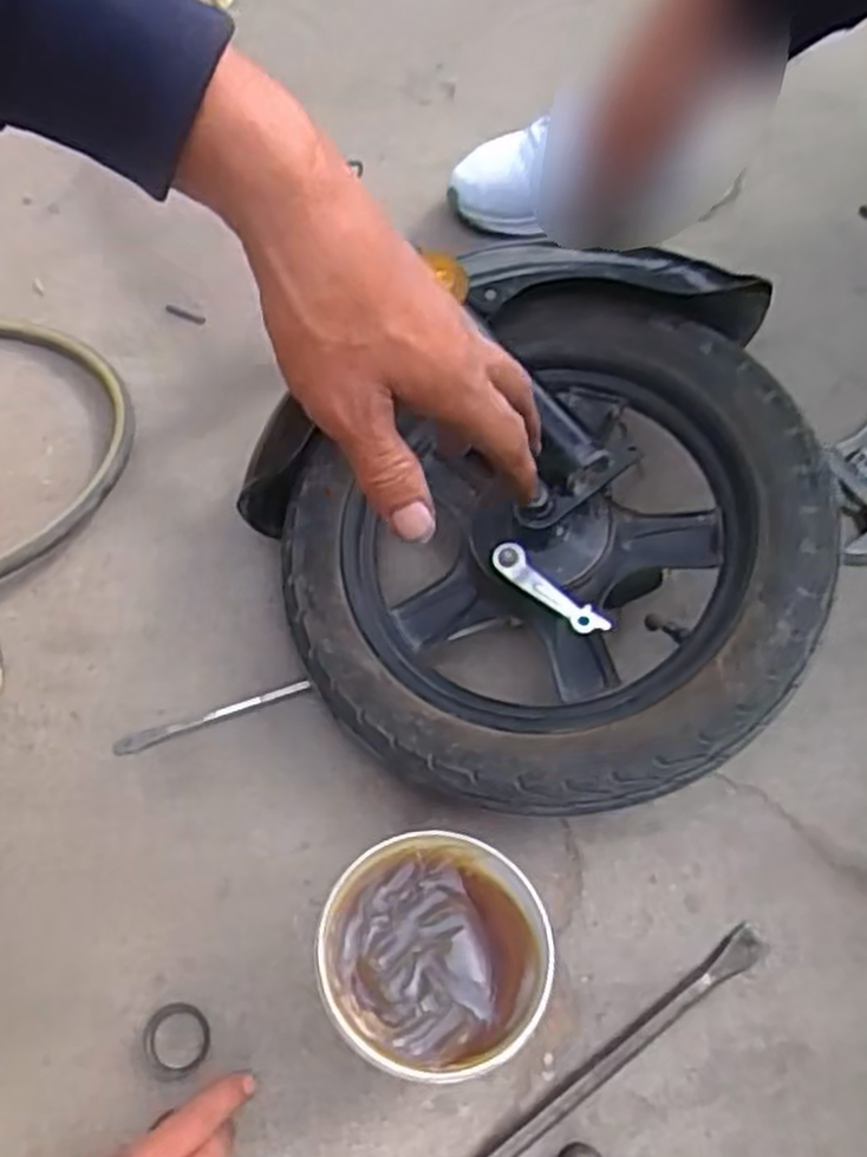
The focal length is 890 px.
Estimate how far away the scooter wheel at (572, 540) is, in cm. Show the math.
Opposite edges: (242, 514), (841, 514)
Real size ~ 39.8 cm
Size in the image = 841 - 242 = 599 px
Depth = focal length * real size / size in the image = 890 * 39.8 / 599 = 59.1 cm
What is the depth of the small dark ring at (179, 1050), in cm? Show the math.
Opposite edges: (175, 1002), (175, 1080)
Real size ~ 4.7 cm
Size in the image = 1080 - 1002 = 78 px
Depth = focal length * real size / size in the image = 890 * 4.7 / 78 = 53.6 cm
